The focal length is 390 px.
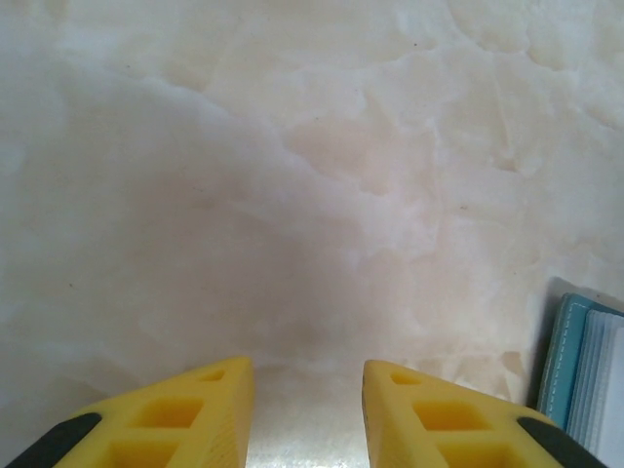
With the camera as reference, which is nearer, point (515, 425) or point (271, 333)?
point (515, 425)

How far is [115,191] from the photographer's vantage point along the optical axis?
0.293 ft

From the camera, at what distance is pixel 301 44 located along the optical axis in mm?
107

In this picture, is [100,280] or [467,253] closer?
[100,280]

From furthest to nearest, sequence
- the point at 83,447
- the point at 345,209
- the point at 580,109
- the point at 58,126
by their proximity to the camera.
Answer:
the point at 580,109
the point at 345,209
the point at 58,126
the point at 83,447

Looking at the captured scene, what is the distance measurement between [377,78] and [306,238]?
0.178 ft

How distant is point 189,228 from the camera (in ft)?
0.313

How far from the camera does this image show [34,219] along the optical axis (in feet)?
0.273

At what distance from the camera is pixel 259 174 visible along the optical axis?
4.03 inches

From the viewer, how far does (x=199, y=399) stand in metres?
0.070

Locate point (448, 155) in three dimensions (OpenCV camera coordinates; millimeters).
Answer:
(47, -27, 126)

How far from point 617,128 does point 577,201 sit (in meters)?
0.041

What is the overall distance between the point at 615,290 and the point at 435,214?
99mm

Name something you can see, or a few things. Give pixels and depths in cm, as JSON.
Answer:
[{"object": "holder", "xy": [585, 380], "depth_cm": 13.4}]

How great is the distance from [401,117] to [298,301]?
0.213ft

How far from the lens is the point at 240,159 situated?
0.100m

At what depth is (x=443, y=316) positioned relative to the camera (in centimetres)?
12.4

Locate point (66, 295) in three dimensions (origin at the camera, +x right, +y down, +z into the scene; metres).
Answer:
(-0.054, 0.013, 0.085)
